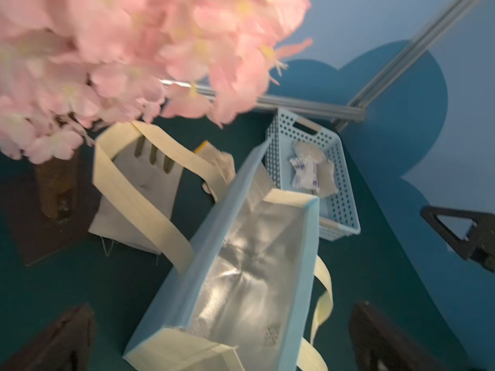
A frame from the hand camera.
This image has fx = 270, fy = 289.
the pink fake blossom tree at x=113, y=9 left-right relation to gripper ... left
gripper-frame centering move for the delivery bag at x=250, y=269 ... right 4.7 cm / down 27.8 cm
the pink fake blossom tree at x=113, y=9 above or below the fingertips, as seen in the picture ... above
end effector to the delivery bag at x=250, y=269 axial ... 26.4 cm
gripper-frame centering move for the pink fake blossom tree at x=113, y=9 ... left 4.4 cm / up 8.7 cm
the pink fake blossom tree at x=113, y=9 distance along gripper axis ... 5.9 cm
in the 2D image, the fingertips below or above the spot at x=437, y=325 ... above
